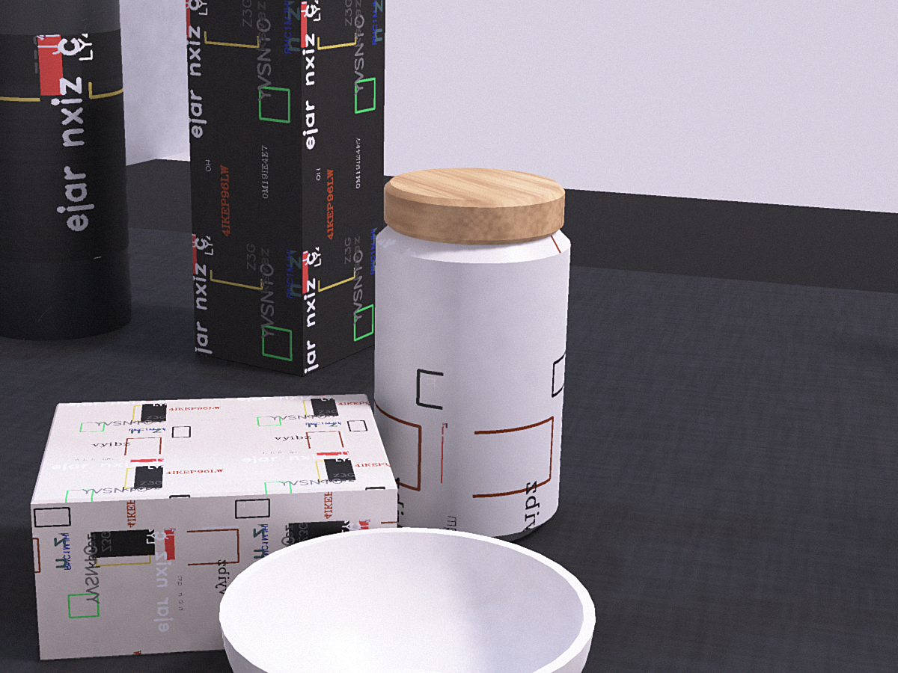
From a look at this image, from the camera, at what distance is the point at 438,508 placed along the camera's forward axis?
1.676ft

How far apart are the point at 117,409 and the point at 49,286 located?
256 millimetres

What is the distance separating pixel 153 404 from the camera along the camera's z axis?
50.1cm

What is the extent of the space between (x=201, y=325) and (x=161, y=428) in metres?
0.242

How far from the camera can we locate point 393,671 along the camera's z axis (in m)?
0.428

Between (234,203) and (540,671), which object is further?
(234,203)

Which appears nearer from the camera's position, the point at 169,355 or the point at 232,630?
the point at 232,630

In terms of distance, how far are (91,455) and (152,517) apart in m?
0.040

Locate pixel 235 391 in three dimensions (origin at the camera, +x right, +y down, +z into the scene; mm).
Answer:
(-97, 25, 673)

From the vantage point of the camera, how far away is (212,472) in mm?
445

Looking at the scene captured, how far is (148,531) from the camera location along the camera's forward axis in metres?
0.430

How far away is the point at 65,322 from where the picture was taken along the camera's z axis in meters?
0.739

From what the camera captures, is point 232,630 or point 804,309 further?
point 804,309

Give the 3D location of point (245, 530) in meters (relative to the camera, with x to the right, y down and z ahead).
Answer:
(-0.059, 0.057, 0.434)

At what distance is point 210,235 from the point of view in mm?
701

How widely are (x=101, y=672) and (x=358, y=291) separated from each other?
1.051 feet

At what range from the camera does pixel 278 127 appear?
2.185ft
